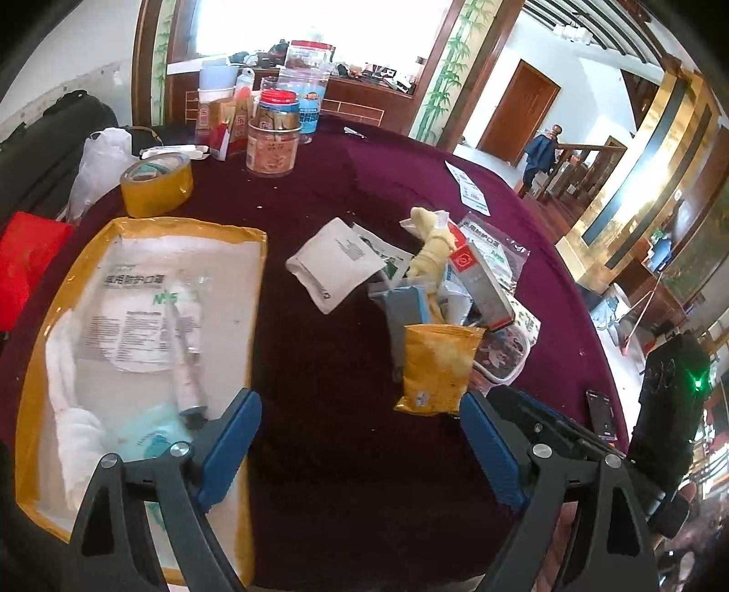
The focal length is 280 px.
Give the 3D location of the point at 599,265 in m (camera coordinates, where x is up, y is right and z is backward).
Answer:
(0.376, 1.847, -1.550)

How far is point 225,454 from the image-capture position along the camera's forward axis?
75 mm

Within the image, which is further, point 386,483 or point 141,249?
point 141,249

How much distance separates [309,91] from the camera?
0.394 metres

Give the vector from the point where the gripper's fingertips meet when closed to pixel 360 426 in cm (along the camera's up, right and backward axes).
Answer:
(-5.3, 0.0, -7.5)

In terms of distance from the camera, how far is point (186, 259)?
0.784ft

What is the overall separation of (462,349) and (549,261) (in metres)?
0.454

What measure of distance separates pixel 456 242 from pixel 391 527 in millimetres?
302

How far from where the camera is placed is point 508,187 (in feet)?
2.279

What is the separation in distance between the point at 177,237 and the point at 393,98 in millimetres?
1177

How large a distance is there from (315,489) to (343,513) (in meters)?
0.027

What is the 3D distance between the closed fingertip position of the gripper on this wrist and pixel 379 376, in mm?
109

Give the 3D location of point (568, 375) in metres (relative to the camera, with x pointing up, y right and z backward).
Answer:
(-0.088, 0.295, -0.309)

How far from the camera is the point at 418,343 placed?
0.209 metres

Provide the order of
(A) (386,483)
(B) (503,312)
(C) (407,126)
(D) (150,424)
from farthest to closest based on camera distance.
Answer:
(C) (407,126), (B) (503,312), (A) (386,483), (D) (150,424)

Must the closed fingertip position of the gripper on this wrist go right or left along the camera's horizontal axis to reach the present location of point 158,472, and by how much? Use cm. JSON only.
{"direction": "left", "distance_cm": 5.7}

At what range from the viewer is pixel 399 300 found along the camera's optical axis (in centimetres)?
25.9

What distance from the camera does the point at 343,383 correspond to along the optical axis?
224 millimetres

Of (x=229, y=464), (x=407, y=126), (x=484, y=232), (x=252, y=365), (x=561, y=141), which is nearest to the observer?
(x=229, y=464)

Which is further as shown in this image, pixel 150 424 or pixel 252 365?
pixel 252 365

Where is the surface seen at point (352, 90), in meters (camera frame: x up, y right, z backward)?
(0.953, -0.031, -0.913)

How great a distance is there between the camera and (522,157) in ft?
11.904

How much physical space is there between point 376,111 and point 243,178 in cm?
98.2

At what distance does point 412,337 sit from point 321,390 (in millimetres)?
82

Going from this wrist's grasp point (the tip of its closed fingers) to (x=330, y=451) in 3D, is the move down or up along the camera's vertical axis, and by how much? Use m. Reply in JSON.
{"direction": "down", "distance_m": 0.066}

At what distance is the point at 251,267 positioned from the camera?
0.845 feet

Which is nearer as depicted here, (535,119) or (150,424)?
(150,424)
